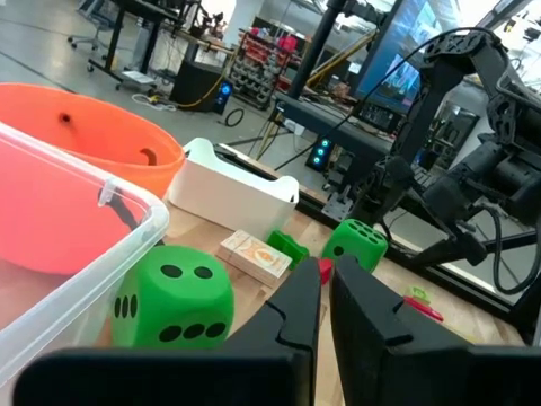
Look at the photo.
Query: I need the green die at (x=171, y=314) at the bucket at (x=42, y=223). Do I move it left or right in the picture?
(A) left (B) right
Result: (A) left
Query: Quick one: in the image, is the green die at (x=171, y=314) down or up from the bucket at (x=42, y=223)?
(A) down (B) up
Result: (A) down
